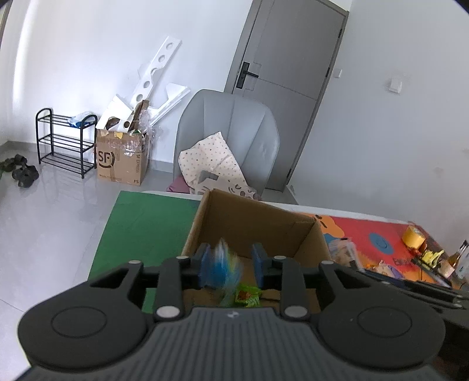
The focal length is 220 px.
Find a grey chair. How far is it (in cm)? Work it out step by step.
Pixel: (229, 141)
Edges: (176, 130), (278, 151)
Size in pixels = sqrt((278 - 176)^2 + (151 - 130)^2) = 104 px
Actual size: about 46.6 cm
Depth = focal length * actual size / size in pixels = 220 * 46.6 / 104 = 98.6 cm
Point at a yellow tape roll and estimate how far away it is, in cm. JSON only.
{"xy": [413, 236], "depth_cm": 50.6}
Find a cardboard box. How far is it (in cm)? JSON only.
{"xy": [252, 223], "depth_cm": 29.1}
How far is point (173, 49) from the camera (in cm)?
136.2
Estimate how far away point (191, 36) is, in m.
1.35
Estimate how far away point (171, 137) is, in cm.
172.6
